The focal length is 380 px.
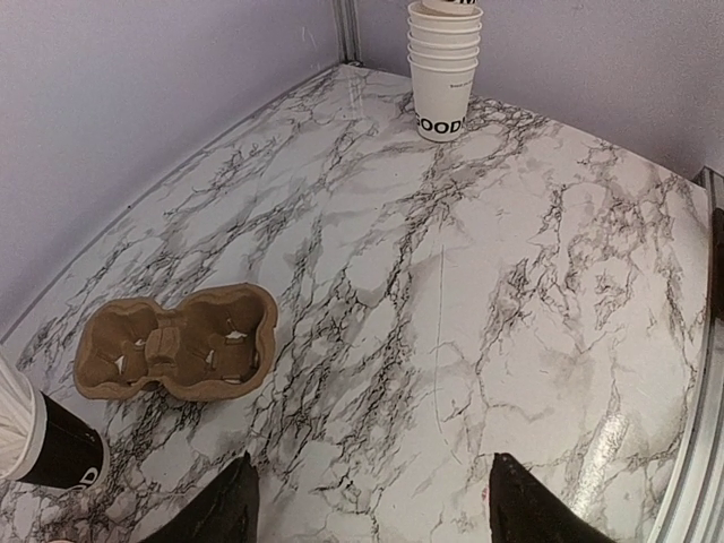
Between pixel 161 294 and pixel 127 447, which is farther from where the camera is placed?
pixel 161 294

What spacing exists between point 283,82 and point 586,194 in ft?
1.83

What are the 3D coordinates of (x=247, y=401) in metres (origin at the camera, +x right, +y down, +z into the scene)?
(-0.104, 0.103, 0.302)

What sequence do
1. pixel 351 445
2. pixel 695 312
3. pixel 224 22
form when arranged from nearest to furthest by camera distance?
pixel 351 445, pixel 695 312, pixel 224 22

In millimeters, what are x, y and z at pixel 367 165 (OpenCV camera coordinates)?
(-3, -143, 469)

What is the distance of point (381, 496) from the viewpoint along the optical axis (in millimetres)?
249

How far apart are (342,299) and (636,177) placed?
0.43 m

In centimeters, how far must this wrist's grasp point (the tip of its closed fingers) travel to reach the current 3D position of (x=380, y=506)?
18.9

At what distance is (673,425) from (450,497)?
0.21 meters

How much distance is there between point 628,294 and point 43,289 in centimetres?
72.9

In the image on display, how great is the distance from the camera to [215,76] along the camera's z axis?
52.6 centimetres

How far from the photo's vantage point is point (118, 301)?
0.32m

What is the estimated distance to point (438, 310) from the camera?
13.30 inches

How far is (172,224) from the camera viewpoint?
44.6 centimetres

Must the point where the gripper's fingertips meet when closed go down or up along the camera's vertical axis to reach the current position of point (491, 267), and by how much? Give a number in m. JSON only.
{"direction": "up", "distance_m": 0.064}

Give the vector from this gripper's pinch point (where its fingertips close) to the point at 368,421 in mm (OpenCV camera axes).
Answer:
(-2, 58, 192)

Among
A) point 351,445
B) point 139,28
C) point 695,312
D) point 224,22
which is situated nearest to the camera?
point 351,445

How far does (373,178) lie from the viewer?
1.489 ft

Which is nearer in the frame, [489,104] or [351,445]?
[351,445]

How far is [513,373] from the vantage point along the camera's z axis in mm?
295

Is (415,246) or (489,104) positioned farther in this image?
(489,104)

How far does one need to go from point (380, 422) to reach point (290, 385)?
0.271ft

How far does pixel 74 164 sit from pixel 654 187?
31.39 inches

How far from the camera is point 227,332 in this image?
337 mm

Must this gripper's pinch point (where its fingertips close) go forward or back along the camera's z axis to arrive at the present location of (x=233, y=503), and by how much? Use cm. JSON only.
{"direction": "back", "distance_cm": 1.8}

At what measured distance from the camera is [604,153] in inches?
18.06

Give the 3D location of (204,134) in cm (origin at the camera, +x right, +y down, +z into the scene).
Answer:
(-27.4, -24.1, 56.4)
